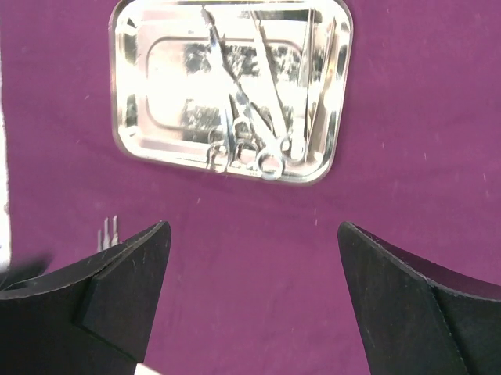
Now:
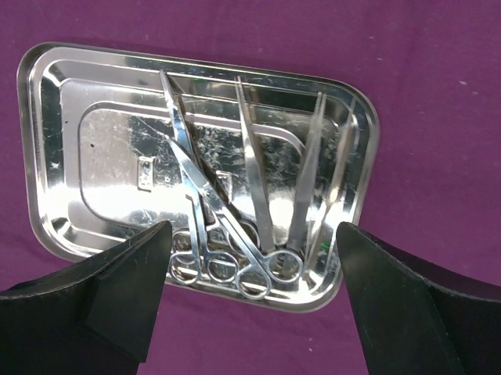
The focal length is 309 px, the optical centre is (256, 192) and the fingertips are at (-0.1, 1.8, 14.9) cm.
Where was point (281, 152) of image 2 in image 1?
[286, 55]
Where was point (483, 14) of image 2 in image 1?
out of view
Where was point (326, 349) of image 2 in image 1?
[328, 221]
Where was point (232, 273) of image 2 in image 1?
[253, 158]
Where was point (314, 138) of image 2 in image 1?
[308, 41]
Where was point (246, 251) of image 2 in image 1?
[263, 137]
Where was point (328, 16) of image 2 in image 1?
out of view
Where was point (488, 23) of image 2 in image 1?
out of view
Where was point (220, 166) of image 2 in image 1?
[243, 72]
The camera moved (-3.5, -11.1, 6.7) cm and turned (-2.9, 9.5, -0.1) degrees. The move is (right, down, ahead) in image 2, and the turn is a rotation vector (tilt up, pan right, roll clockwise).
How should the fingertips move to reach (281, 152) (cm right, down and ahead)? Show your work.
Same point in image 1: (286, 55)
Lens distortion: small
Without the rotation = (286, 55) rotated by (2.9, -9.5, 0.1) degrees = (235, 36)
Disparity in y = 36 - 152 = -116 px
Pixels from centre = 36 - 192 = -156 px
Depth = (focal length * move down - pixels from centre * move ahead) / disparity = (309 * (-11.1) - (-156) * 6.7) / (-116) = (-3429.9 - (-1045.2)) / (-116) = -2384.7 / (-116) = 20.6 cm
Right of the camera = (x - centre x) * depth / focal length = (281 - 256) * 20.6 / 309 = 1.7 cm
Down from the camera = (y - centre y) * depth / focal length = (152 - 192) * 20.6 / 309 = -2.7 cm
From the fingertips = (right, down, depth) - fingertips = (1.7, -2.7, 20.6) - (-0.1, 1.8, 14.9) = (1.8, -4.5, 5.7) cm
If I closed now, would that point be between the fingertips? no
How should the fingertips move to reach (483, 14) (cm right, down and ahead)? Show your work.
Same point in image 1: out of view, so can't triangulate
Estimated depth ~ 16.3 cm
Right of the camera ~ 12.1 cm
Down from the camera ~ -9.5 cm
From the fingertips = (right, down, depth) - fingertips = (12.1, -9.5, 16.3) - (-0.1, 1.8, 14.9) = (12.2, -11.3, 1.4) cm
If I closed now, would that point be between the fingertips? no
